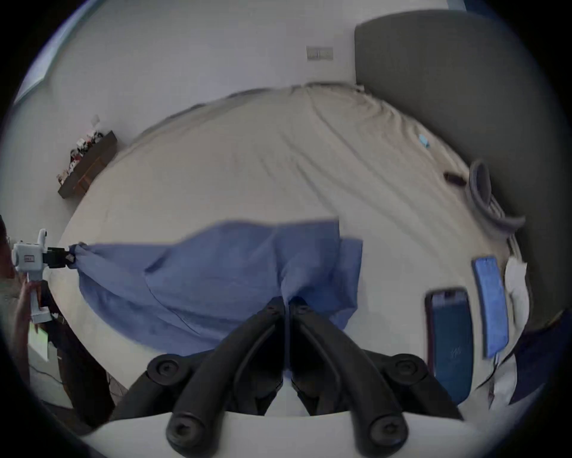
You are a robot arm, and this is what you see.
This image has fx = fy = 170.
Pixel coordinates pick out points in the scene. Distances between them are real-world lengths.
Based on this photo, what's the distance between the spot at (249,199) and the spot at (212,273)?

0.134 metres

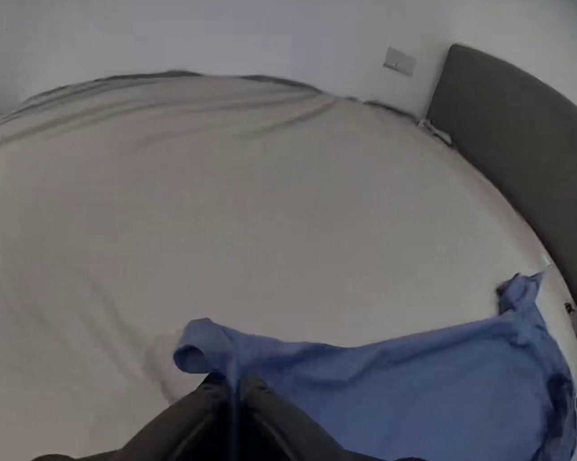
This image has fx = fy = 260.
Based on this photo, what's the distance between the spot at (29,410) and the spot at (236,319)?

0.198 metres

